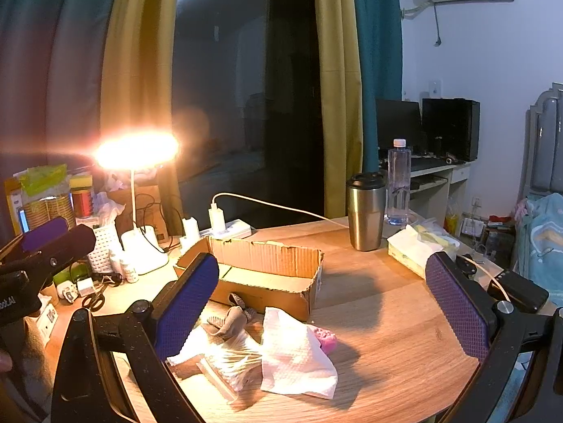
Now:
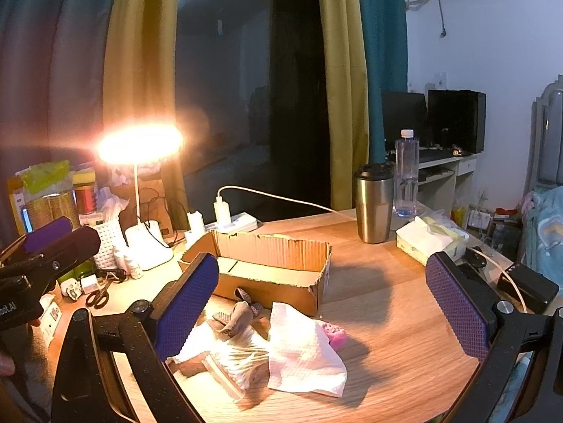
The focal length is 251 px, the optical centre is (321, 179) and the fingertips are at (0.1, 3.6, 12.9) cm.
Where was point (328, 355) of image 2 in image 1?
[319, 358]
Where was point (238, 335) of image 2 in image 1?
[232, 339]
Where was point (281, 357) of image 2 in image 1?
[273, 360]
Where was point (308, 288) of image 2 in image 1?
[300, 294]
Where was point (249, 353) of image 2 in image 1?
[243, 356]
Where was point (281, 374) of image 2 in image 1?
[273, 377]
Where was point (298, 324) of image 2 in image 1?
[291, 329]
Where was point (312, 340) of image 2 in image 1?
[303, 344]
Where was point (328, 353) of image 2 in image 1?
[319, 356]
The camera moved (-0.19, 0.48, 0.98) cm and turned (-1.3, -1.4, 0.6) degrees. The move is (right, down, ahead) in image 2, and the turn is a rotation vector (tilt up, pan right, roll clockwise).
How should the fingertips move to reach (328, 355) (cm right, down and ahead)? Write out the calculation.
Match in image 1: (319, 358)
Lens distortion: too large to triangulate
Depth ≈ 23.5 cm
Right of the camera ≈ 0.8 cm
Down from the camera ≈ 20.0 cm
Offset = (right, down, depth) − fingertips = (0.8, 20.0, 23.5) − (0.1, 3.6, 12.9) = (0.7, 16.4, 10.6) cm
Is that point where the fingertips would close? no
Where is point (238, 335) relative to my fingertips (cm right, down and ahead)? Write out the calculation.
Match in image 1: (232, 339)
Lens distortion: too large to triangulate
Depth ≈ 26.8 cm
Right of the camera ≈ -10.8 cm
Down from the camera ≈ 20.4 cm
Offset = (right, down, depth) − fingertips = (-10.8, 20.4, 26.8) − (0.1, 3.6, 12.9) = (-10.9, 16.8, 13.9) cm
Is that point where the fingertips would close? no
